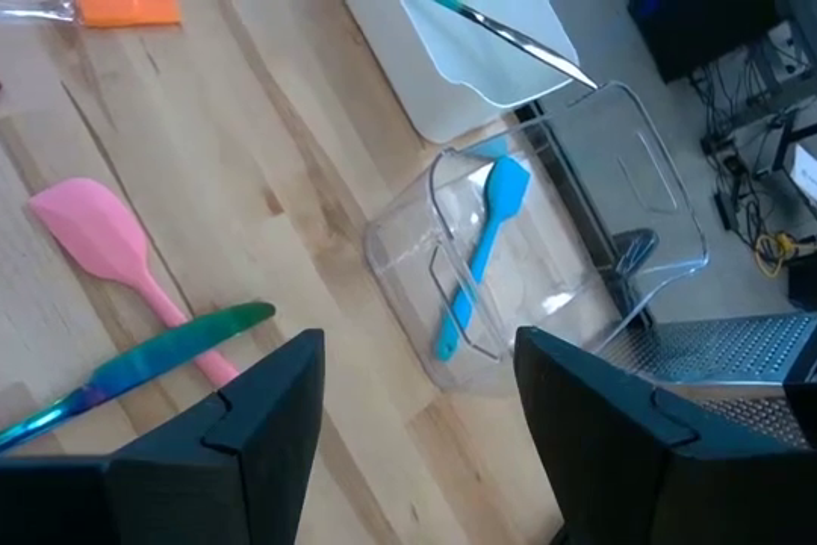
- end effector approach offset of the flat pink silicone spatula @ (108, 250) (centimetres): 16.8
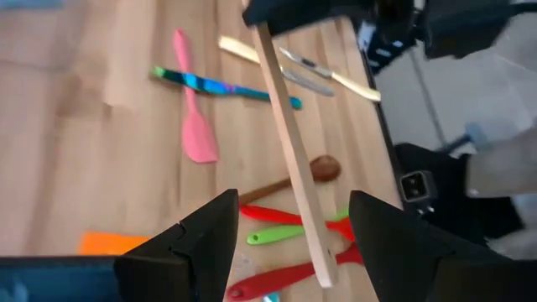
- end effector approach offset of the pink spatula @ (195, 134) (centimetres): 23.2
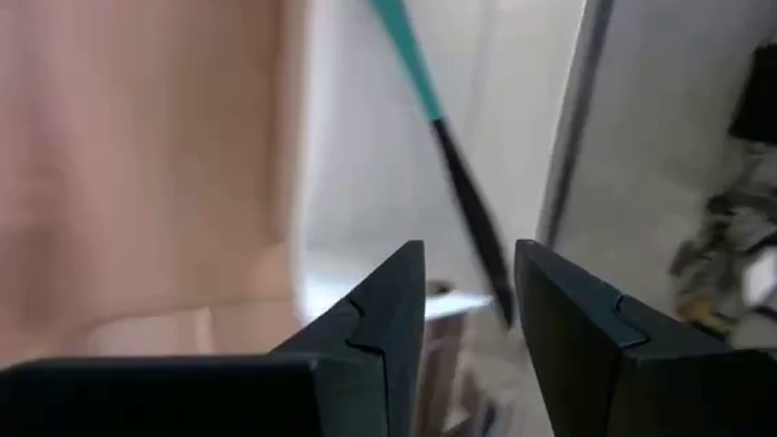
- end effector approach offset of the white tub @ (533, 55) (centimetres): 16.8
